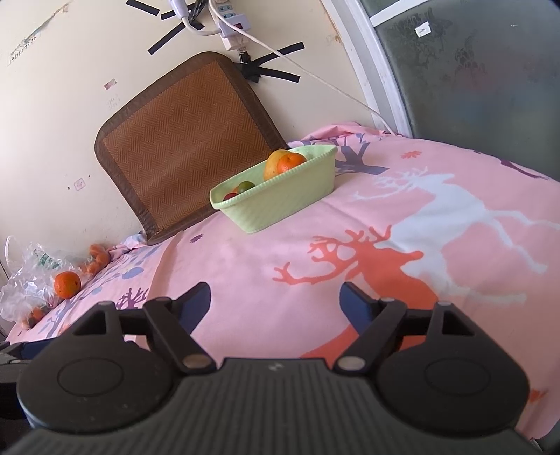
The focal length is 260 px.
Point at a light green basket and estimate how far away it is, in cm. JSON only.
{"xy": [277, 198], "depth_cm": 30.5}
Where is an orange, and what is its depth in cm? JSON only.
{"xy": [67, 281], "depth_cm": 43.7}
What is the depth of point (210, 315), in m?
0.214
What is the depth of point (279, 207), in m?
0.313
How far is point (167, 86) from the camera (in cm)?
49.3
